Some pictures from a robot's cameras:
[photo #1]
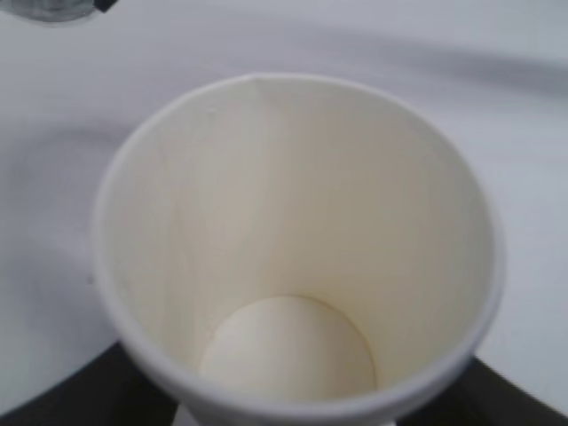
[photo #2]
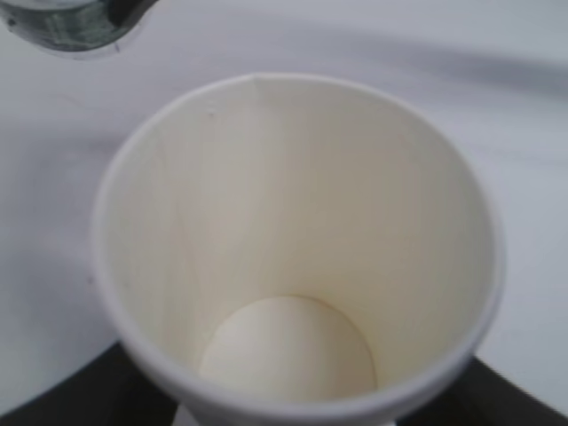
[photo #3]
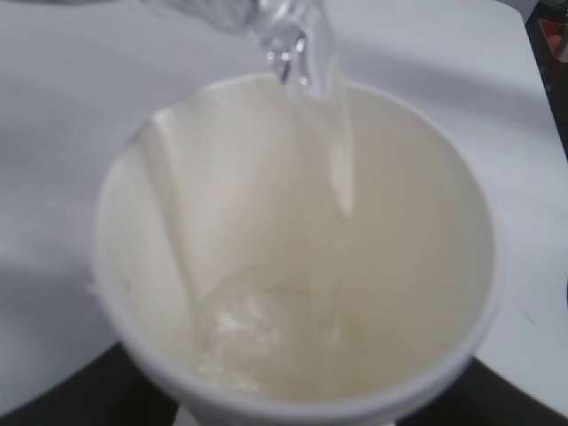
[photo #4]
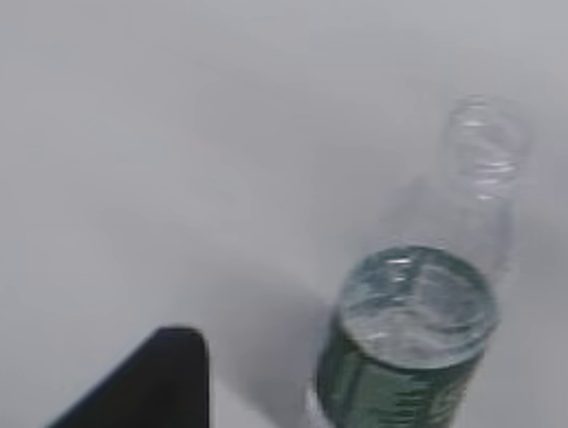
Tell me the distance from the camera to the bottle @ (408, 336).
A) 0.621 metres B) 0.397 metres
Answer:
B
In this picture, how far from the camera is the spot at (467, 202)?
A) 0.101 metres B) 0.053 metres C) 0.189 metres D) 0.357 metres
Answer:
D
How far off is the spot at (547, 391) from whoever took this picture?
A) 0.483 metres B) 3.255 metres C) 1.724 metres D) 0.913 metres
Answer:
A
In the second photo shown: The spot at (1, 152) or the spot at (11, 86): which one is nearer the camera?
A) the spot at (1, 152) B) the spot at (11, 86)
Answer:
A
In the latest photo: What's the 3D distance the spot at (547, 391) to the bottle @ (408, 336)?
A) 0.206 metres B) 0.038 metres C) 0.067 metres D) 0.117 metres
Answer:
D
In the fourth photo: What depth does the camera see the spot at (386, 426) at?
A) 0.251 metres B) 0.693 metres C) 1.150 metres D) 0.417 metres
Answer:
D
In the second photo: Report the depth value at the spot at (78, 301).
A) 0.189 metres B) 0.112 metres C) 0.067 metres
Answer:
A
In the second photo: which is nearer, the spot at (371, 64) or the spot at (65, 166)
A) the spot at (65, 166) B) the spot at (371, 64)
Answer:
A
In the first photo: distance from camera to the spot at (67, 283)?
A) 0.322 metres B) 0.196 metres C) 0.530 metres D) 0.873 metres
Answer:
B
